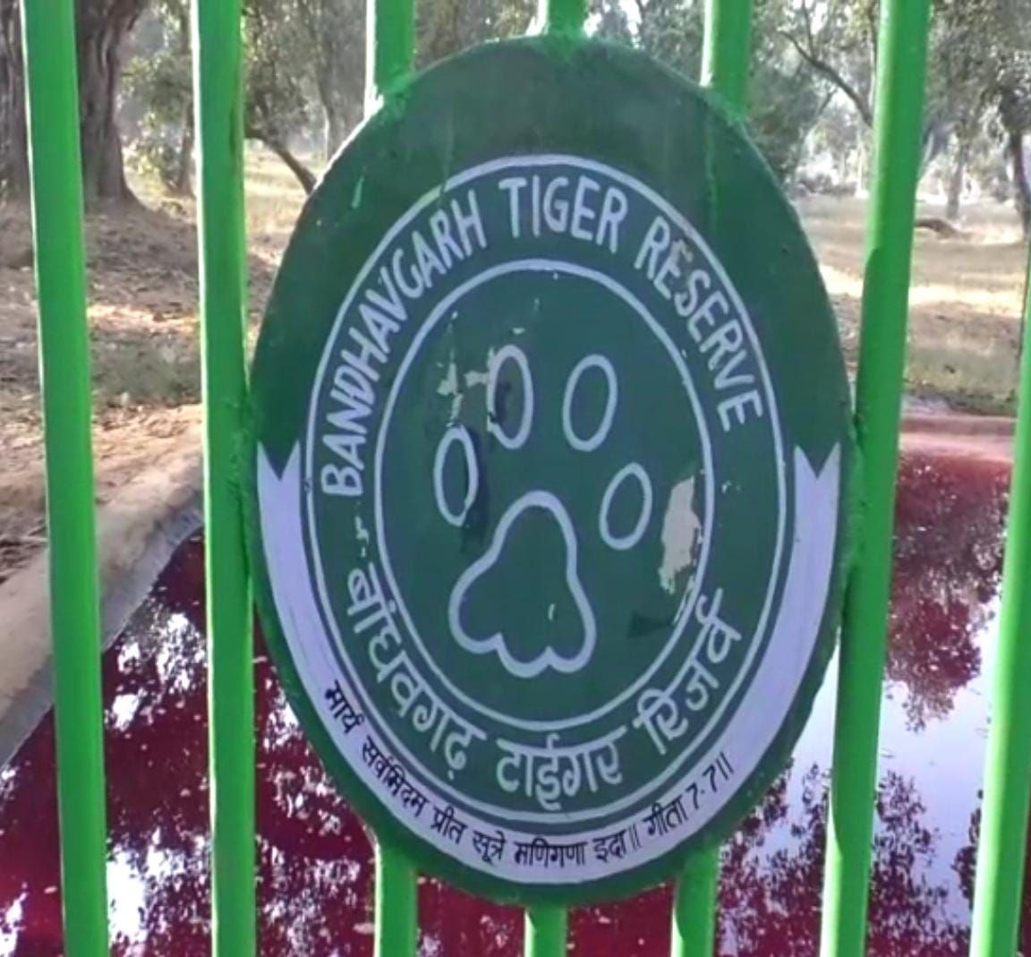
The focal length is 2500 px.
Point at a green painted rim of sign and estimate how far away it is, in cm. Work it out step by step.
Position in the image: (549, 472)
Edges: (549, 38), (555, 898)
Apparent size = √((555 - 549)² + (898 - 38)²) = 860 px
True size ≈ 45.0 cm
Depth = focal length × true size / apparent size = 2500 × 45.0 / 860 = 130.8 cm
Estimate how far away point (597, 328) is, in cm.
128.7
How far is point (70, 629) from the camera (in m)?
1.345
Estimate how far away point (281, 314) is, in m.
1.315
